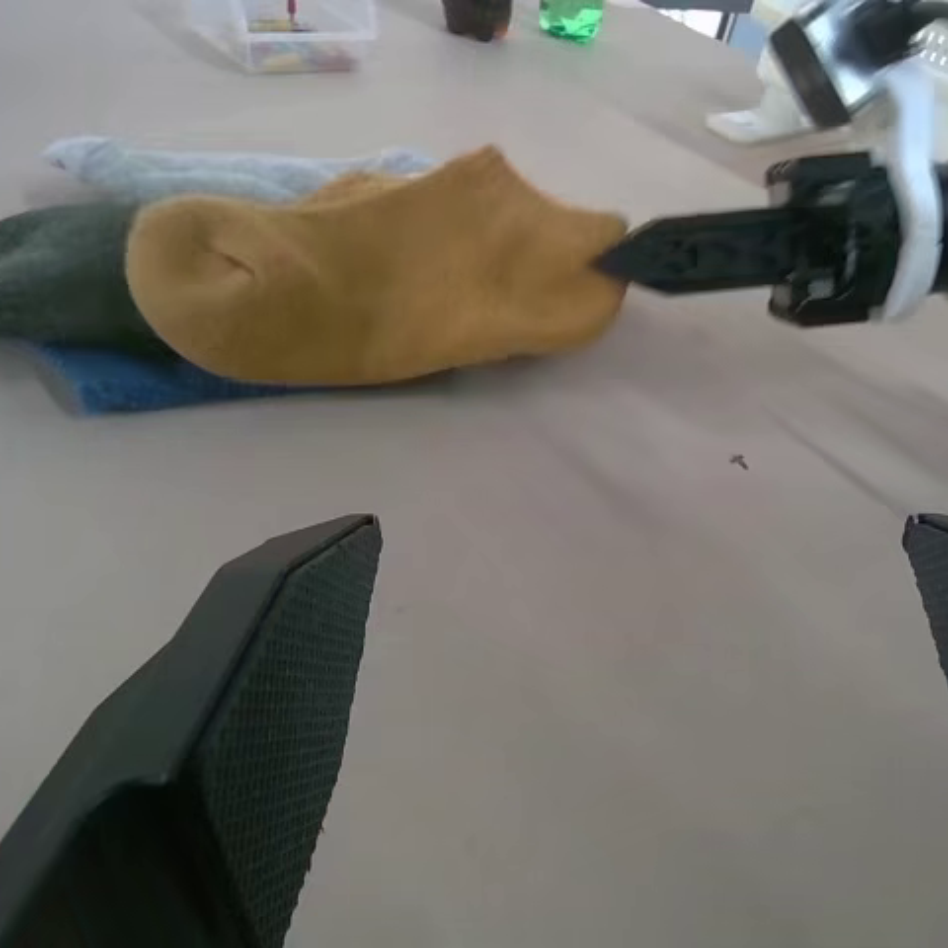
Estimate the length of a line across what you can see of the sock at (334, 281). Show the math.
True span ~ 16.5 cm
Edges: (143, 313), (621, 235)
Span in pixels = sqrt((621 - 143)**2 + (313 - 235)**2) = 484 px
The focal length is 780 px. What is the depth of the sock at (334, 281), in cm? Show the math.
Depth = focal length * true span / span in pixels = 780 * 16.5 / 484 = 26.6 cm
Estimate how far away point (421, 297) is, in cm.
29.2
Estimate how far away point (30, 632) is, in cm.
18.7
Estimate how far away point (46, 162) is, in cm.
35.8
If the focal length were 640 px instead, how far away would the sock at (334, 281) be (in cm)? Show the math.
Depth = focal length * true span / span in pixels = 640 * 16.5 / 484 = 21.8 cm
